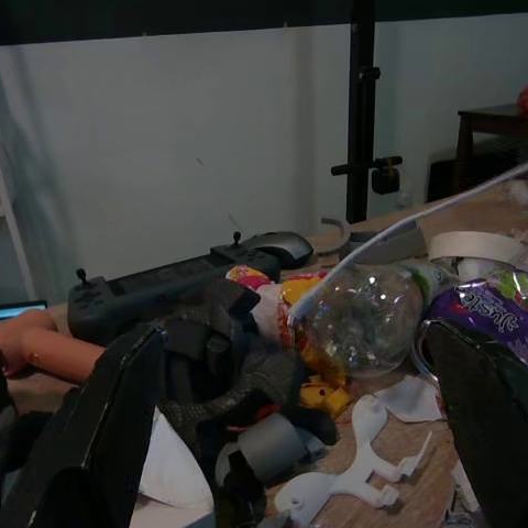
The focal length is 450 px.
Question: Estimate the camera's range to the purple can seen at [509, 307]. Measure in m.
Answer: The camera sees the purple can seen at [509, 307] at a depth of 0.30 m.

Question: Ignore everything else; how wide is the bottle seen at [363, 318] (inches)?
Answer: The span of the bottle seen at [363, 318] from edge to edge is 2 in.

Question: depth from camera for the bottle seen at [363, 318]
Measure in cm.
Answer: The distance from the camera to the bottle seen at [363, 318] is 27 cm.

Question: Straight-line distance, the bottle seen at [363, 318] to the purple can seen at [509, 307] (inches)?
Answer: The vector from the bottle seen at [363, 318] to the purple can seen at [509, 307] has a length of 4 in.

